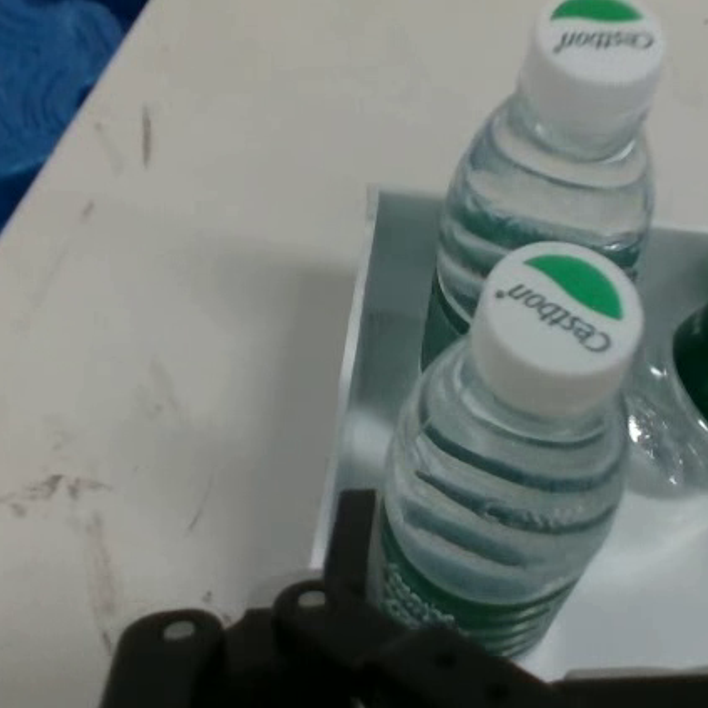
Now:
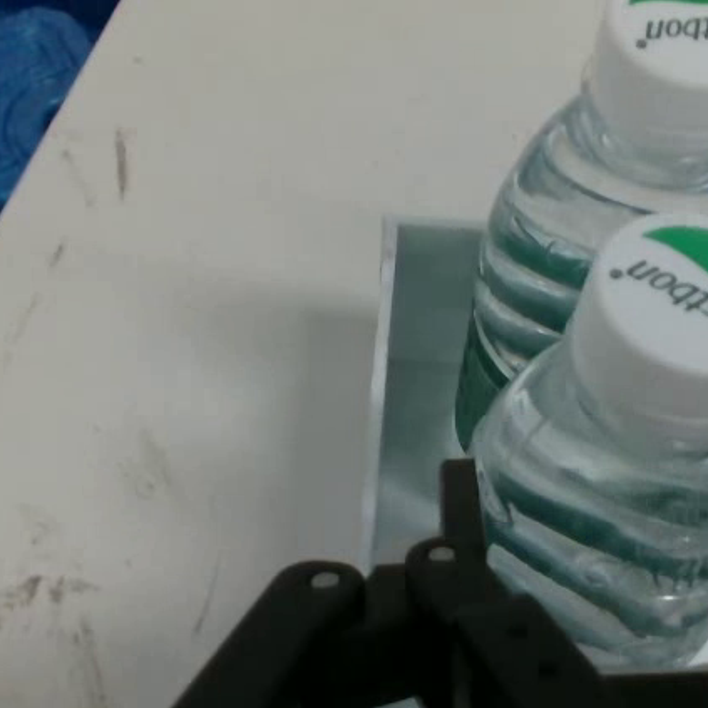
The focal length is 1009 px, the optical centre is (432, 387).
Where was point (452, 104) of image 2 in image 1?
[439, 102]
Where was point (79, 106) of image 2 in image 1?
[112, 84]
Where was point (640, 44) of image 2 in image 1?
[556, 50]
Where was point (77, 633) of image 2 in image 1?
[90, 523]
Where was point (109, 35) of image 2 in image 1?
[140, 27]
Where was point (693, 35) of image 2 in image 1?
[596, 45]
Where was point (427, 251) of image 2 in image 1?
[402, 215]
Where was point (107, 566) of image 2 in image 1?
[118, 472]
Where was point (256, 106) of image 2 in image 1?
[267, 94]
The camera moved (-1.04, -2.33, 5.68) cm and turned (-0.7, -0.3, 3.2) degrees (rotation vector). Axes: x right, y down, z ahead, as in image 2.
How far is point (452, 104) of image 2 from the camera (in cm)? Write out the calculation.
In image 1: (439, 102)
Lens distortion: small
Corrected for the turn = (439, 102) rotated by (0.7, 0.3, -3.2) degrees = (428, 89)
Shift in x = 428 - 452 = -24 px
Pixels from centre = 428 - 432 = -4 px
Depth = (focal length * move right - pixels from centre * move ahead) / shift = (1009 * (-1.04) - (-4) * 5.68) / (-24) = (-1049.36 - (-22.72)) / (-24) = -1026.64 / (-24) = 42.8 cm
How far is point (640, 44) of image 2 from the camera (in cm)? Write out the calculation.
In image 1: (556, 50)
Lens distortion: small
Corrected for the turn = (556, 50) rotated by (0.7, 0.3, -3.2) degrees = (542, 29)
Shift in x = 542 - 640 = -98 px
Pixels from centre = 542 - 432 = 110 px
Depth = (focal length * move right - pixels from centre * move ahead) / shift = (1009 * (-1.04) - 110 * 5.68) / (-98) = (-1049.36 - 624.8) / (-98) = -1674.16 / (-98) = 17.1 cm
